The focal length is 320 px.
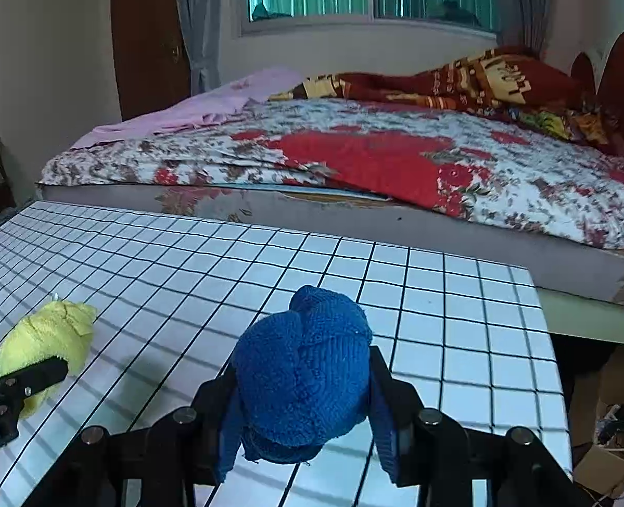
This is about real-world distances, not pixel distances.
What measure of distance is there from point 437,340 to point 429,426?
219 millimetres

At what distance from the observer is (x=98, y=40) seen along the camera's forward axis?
172.7cm

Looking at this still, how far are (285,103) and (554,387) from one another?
1105 mm

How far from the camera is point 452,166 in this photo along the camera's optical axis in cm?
43.8

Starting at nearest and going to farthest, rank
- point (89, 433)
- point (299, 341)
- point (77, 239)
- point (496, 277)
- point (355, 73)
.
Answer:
point (89, 433) < point (299, 341) < point (496, 277) < point (77, 239) < point (355, 73)

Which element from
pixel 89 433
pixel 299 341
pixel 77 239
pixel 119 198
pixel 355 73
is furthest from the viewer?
pixel 355 73

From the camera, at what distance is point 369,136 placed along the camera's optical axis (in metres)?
0.552

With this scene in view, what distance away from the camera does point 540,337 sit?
254mm

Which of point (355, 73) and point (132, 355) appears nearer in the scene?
point (132, 355)

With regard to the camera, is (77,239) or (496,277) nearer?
(496,277)

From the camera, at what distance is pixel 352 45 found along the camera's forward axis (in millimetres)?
1533

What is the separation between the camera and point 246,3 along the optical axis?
1577mm

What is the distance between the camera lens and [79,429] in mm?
189

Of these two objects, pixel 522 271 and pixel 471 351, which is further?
pixel 522 271

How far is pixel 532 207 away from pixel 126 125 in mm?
1109

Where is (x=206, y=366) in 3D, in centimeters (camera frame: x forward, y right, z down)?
(25.6, -9.2, 9.8)

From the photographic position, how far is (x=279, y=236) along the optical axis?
0.435m

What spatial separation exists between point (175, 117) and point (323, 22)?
50.07 inches

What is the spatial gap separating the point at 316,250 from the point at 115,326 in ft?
0.846

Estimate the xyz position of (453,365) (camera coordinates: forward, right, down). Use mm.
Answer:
(244, 122, 94)

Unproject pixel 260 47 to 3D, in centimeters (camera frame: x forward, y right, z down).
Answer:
(167.6, -30.6, -129.0)

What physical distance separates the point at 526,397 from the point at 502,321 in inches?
3.66

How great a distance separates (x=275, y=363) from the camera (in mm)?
97
